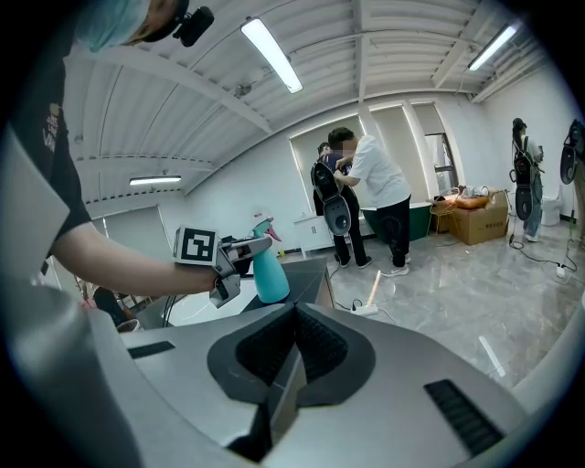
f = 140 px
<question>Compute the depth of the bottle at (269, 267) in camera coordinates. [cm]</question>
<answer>I'd estimate 32.7 centimetres.</answer>
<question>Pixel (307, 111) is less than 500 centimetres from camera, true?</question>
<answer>Yes.</answer>
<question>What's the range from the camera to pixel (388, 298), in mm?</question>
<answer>It's about 1077 millimetres away.</answer>
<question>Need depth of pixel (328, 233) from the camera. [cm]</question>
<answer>Maybe 246.8 centimetres.</answer>
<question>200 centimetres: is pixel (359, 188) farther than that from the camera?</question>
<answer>Yes.</answer>
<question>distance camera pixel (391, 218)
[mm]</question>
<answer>The depth is 1174 millimetres.</answer>
